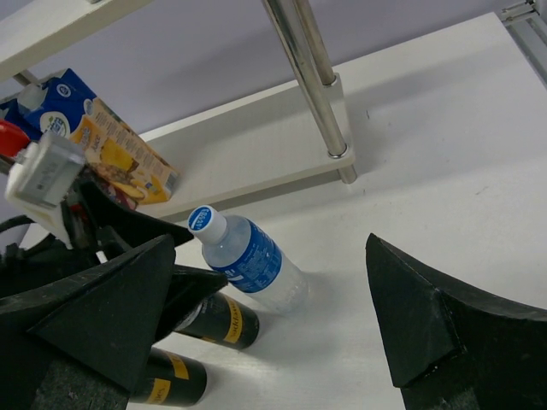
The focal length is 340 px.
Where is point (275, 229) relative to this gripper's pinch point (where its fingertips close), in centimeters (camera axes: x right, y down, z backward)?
(-0.3, 2.2, -37.4)

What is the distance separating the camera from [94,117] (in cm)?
44.6

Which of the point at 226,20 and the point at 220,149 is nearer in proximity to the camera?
the point at 220,149

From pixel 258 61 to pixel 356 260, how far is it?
46.1 cm

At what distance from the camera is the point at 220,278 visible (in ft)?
0.97

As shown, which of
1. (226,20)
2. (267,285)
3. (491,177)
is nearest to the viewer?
(267,285)

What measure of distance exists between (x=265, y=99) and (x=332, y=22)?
0.19 m

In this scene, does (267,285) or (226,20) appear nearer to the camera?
(267,285)

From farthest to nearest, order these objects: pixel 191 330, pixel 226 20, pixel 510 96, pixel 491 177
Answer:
pixel 226 20
pixel 510 96
pixel 491 177
pixel 191 330

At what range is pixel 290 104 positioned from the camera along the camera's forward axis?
1.861ft

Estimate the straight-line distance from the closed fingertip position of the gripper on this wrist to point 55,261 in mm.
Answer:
186

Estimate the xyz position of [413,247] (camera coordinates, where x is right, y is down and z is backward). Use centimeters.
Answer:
(16.7, 5.5, -42.2)

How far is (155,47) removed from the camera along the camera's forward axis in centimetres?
66.3

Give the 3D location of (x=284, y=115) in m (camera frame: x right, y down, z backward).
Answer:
(0.005, -0.146, -0.558)

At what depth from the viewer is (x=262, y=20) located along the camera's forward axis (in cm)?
61.6

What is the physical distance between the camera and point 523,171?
1.366ft

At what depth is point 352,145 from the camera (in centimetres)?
46.6

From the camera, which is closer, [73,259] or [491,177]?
[73,259]

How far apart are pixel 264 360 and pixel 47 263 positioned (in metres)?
0.28

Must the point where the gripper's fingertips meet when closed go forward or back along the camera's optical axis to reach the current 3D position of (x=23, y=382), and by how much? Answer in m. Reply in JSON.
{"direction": "back", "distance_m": 0.083}

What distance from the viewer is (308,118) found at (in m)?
0.53

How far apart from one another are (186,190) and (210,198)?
0.179 ft

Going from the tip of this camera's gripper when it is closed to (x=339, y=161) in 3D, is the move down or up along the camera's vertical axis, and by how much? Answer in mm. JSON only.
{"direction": "up", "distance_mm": 77}

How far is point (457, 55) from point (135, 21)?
1.913 ft

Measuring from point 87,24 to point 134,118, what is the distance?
1.789 feet

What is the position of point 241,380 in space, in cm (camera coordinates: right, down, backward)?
(-5.0, 22.3, -41.9)

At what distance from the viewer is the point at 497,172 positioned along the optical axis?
1.405 feet
